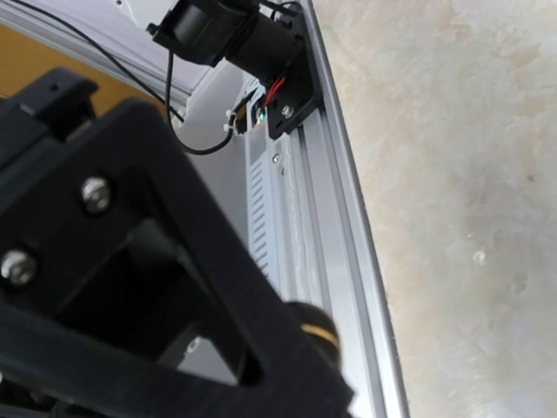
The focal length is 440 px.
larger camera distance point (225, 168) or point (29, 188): Point (225, 168).
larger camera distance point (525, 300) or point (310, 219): Point (310, 219).
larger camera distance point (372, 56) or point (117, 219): Point (372, 56).
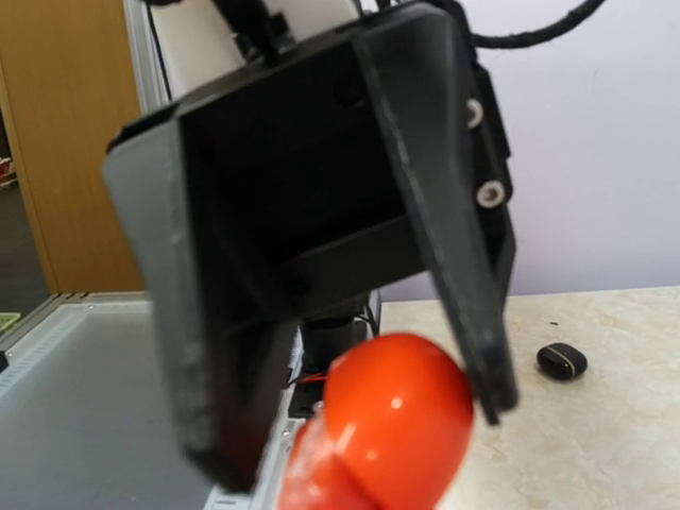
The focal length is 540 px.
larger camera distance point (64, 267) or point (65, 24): Point (64, 267).
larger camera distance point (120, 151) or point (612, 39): Point (612, 39).
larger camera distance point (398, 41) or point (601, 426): Point (601, 426).
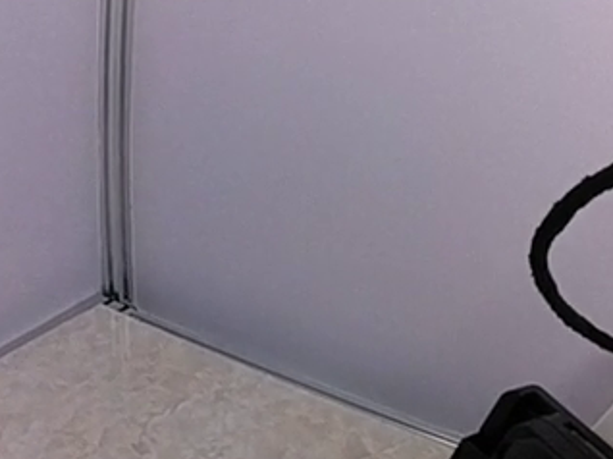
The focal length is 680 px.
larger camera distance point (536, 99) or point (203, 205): Point (203, 205).
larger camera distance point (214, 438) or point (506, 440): Point (214, 438).
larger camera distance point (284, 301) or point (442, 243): Point (284, 301).
